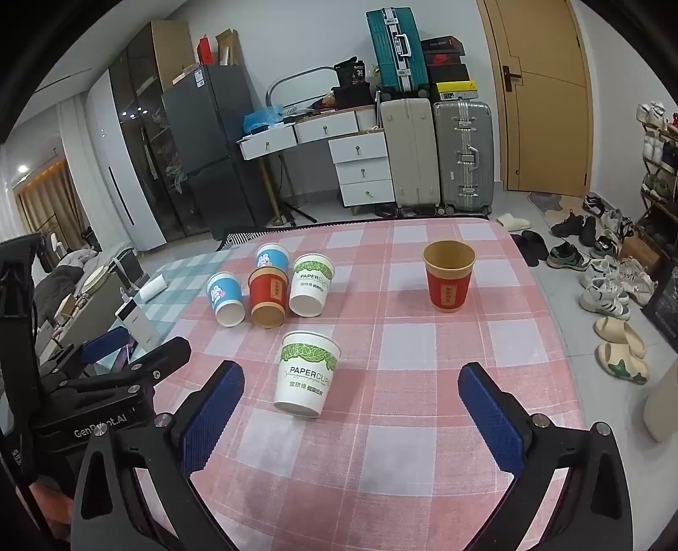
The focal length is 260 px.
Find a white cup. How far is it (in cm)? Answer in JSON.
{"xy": [314, 270], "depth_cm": 40.8}
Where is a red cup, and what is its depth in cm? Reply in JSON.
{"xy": [267, 282], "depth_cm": 40.9}
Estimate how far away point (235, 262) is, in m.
0.635
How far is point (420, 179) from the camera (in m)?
1.489
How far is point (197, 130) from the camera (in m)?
1.413
